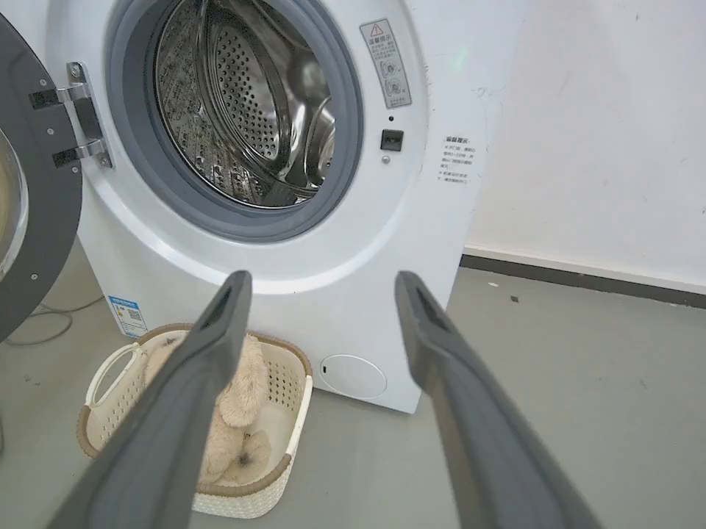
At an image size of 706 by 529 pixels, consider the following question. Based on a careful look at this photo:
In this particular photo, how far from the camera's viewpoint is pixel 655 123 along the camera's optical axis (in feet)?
2.48

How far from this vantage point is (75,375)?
663mm

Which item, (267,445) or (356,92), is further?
(267,445)

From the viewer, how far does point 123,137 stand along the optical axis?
45.7cm

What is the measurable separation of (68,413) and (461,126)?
77.9 cm

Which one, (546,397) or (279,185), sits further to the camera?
(279,185)

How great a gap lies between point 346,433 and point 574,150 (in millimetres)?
750

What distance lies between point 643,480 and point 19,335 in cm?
124.3

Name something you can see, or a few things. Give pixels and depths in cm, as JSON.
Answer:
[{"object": "machine", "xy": [435, 89], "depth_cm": 33.7}, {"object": "door", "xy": [60, 221], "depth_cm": 44.8}]

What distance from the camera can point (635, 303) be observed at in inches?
37.95

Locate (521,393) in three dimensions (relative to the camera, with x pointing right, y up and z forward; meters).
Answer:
(0.318, -0.247, 0.720)

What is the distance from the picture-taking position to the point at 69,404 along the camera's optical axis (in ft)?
2.00

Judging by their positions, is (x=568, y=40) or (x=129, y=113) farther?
(x=568, y=40)

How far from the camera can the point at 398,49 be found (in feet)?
1.12

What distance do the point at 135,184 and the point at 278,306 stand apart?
280 millimetres

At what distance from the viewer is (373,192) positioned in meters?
0.43

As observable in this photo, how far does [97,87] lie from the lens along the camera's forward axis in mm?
426

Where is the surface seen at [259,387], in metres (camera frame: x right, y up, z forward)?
(-0.131, -0.171, 0.489)
